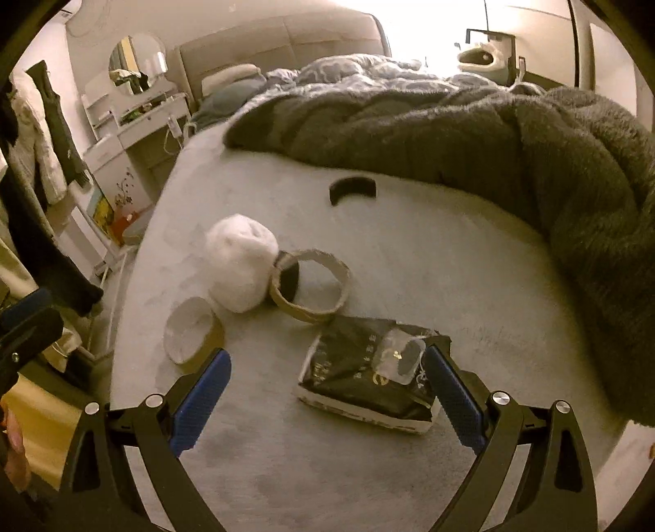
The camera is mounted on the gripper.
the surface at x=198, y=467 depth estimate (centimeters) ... 10.3
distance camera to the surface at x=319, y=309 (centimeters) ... 17.0
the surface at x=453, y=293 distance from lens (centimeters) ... 15.7
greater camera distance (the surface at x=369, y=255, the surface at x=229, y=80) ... surface at x=229, y=80
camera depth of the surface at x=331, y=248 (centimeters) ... 20.9
